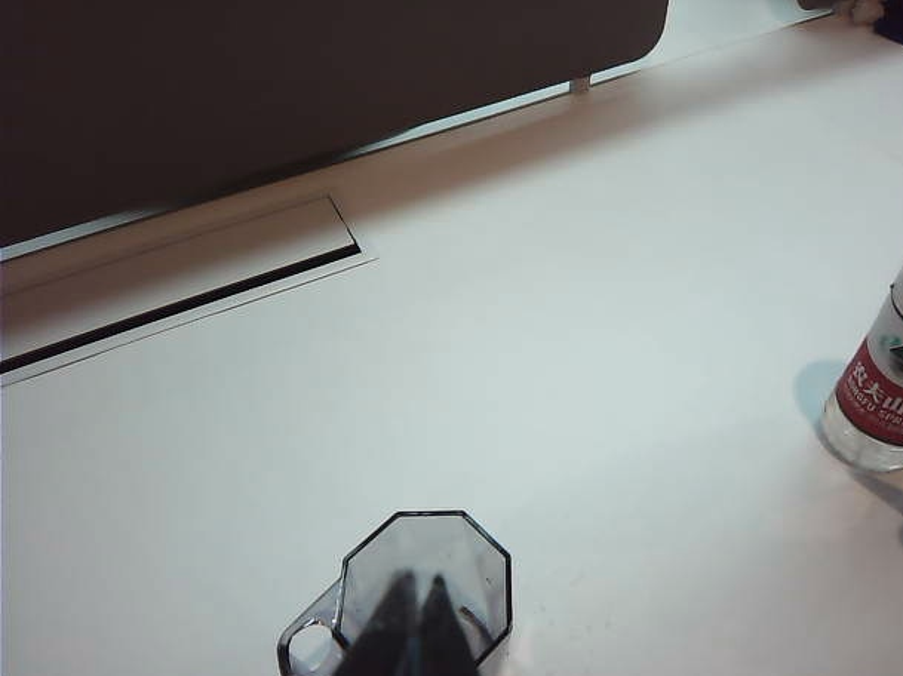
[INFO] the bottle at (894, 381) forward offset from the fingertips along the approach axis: 26.2 cm
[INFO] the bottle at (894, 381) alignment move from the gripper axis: right: 24.0 cm and down: 13.4 cm
